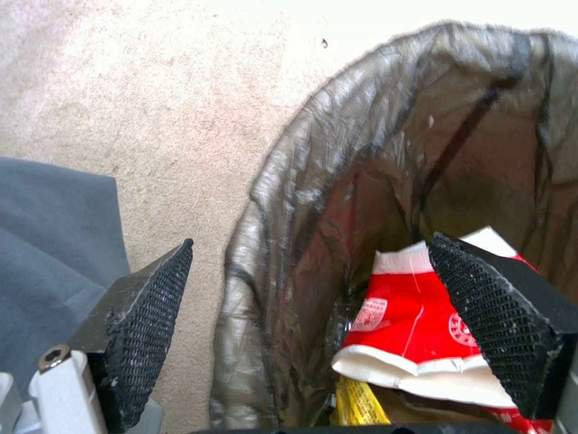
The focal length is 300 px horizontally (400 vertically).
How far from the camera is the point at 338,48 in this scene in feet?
1.94
